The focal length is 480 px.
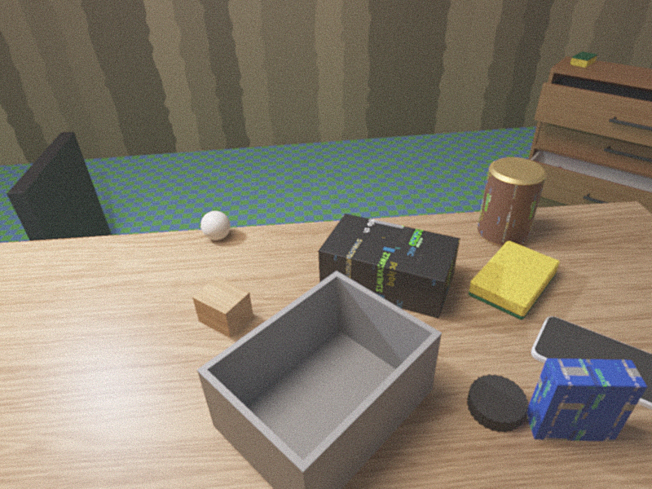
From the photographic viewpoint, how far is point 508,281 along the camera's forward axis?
59.7cm

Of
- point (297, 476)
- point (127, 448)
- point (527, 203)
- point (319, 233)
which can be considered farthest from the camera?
point (319, 233)

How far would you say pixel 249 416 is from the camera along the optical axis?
384mm

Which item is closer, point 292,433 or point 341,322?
point 292,433

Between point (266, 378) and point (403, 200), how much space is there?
197.3 cm

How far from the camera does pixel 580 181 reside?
1695mm

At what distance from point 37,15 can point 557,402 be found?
9.353ft

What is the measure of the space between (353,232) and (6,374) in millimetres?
432

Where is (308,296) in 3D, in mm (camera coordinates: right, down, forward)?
(-18, 53, 494)

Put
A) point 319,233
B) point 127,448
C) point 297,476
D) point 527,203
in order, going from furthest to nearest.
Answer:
point 319,233, point 527,203, point 127,448, point 297,476

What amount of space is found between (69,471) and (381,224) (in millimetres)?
437

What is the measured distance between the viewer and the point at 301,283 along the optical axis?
0.64m

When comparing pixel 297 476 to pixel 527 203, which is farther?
pixel 527 203

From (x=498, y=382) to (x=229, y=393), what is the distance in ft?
0.89

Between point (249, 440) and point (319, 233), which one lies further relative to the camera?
point (319, 233)

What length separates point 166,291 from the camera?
63.6cm

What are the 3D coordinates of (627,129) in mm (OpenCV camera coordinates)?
(951, -362, 1512)

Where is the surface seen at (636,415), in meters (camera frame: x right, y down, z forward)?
(0.306, 0.168, 0.472)

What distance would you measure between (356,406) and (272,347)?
104 millimetres

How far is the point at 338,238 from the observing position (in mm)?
617

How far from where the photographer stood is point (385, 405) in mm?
418

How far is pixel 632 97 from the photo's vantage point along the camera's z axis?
161.2 cm

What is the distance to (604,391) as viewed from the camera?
40.6 cm
